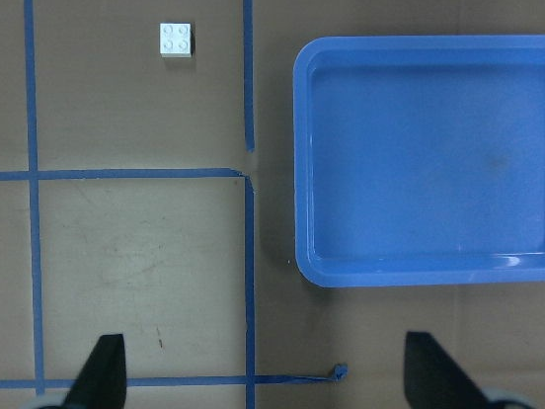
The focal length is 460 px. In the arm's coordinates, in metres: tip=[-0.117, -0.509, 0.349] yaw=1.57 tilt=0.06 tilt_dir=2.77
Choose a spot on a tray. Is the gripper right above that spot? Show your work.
Tray: pixel (421, 129)
Spot straight below the gripper: (236, 207)
Offset right in the picture ≈ 0.210 m
Offset up in the picture ≈ 0.085 m
Picture right, in the arm's axes = (cos(yaw), sin(yaw)) = (cos(1.57), sin(1.57)) = (0.001, 1.000)
Picture up, in the arm's axes = (-sin(yaw), cos(yaw)) = (-1.000, 0.001)
Move = offset right × picture right + offset up × picture up = 0.210 × (0.001, 1.000) + 0.085 × (-1.000, 0.001) = (-0.085, 0.210) m
New position = tip + move = (-0.117, -0.509) + (-0.085, 0.210) = (-0.202, -0.299) m
Distance to move = √((-0.085)² + 0.210²) = 0.227 m
Lined up (within 0.02 m)? 0.227 ≥ 0.02, so no
